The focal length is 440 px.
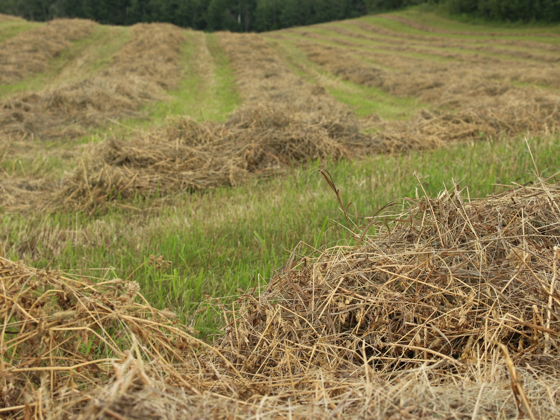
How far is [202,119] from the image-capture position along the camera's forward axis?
9.33m

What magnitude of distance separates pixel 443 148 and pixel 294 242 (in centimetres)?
398

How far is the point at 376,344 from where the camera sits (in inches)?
65.8

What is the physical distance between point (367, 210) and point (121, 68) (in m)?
16.3

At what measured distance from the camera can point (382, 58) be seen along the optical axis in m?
24.9

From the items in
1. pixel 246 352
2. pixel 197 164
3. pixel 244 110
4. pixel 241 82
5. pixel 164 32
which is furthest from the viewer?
pixel 164 32

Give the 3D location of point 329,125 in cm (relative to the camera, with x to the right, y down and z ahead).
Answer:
(77, -130, 675)

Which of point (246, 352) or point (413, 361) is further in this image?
point (246, 352)

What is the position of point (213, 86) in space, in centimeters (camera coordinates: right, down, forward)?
(-242, -450, 1604)

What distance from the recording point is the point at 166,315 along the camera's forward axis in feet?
6.52

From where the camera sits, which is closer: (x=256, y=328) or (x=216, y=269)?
(x=256, y=328)

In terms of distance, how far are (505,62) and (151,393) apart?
24.9 m

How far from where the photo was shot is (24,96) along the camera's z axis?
10401mm

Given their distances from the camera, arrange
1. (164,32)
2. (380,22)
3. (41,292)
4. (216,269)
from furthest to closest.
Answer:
1. (380,22)
2. (164,32)
3. (216,269)
4. (41,292)

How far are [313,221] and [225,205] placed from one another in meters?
1.12

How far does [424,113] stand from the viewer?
28.3 ft

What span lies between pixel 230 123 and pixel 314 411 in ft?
19.7

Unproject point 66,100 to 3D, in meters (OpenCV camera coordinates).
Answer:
(-5.00, -2.56, 10.33)

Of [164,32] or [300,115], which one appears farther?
[164,32]

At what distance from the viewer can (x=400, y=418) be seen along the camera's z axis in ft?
3.77

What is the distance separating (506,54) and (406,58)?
551 cm

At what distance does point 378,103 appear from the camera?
1273cm

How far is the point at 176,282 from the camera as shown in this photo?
9.65 ft
